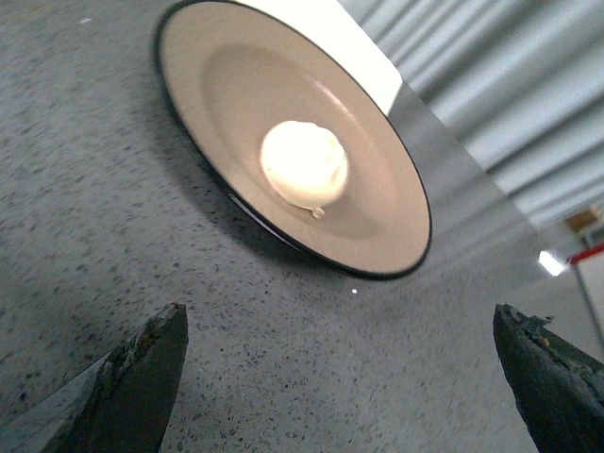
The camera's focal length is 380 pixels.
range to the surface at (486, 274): 43.0cm
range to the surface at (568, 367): 7.5cm
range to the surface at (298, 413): 18.5cm
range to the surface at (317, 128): 21.7cm
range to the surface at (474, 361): 31.5cm
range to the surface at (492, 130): 66.2cm
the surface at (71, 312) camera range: 14.5cm
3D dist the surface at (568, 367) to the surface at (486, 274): 39.0cm
